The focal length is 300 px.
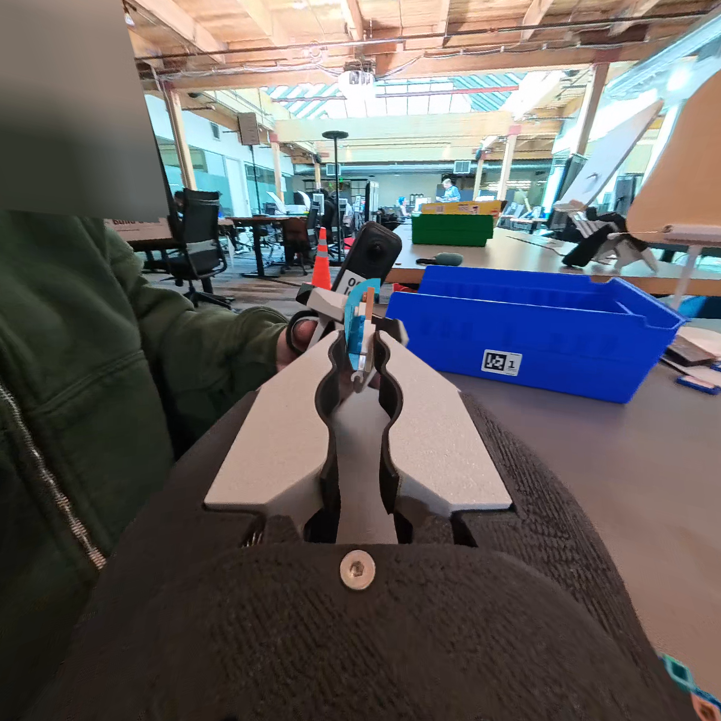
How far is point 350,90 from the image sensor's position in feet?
15.836

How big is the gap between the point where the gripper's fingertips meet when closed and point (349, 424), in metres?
0.167

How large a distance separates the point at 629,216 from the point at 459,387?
43.5 centimetres

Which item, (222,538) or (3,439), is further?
(3,439)

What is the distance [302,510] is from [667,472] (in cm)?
32.1

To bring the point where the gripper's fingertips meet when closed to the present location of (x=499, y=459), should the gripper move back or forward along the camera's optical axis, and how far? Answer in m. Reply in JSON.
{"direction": "back", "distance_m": 0.080}

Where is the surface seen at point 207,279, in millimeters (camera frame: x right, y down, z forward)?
(-1593, -840, 3141)

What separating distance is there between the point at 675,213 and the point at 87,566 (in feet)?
2.572

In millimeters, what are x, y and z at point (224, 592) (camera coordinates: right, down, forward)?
(-21, 37, 48)

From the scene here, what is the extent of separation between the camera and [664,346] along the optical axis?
0.288m

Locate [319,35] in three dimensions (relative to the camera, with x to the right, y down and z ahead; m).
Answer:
(-0.645, -5.050, 4.706)

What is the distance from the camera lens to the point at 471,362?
1.226 ft

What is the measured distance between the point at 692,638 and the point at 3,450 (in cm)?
39.2

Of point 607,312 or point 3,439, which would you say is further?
point 607,312

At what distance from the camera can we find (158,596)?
0.050 meters

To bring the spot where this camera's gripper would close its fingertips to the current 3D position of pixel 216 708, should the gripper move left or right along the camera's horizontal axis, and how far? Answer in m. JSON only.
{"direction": "left", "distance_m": 0.018}

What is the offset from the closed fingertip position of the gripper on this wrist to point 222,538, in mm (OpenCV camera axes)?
(-26, 48, -95)

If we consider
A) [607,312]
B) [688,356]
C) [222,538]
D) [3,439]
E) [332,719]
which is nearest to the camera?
[332,719]

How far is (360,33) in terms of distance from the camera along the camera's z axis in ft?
14.400

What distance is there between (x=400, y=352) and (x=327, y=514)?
0.499ft

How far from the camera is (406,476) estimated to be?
0.228 ft

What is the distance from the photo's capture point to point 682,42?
3.595 m

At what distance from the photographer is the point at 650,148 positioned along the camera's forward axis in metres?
4.943

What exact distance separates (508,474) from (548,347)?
1.024 feet

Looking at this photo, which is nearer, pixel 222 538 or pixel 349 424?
pixel 222 538

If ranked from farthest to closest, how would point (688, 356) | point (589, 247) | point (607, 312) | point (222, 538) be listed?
point (589, 247) > point (688, 356) > point (607, 312) > point (222, 538)

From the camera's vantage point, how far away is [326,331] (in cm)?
20.1
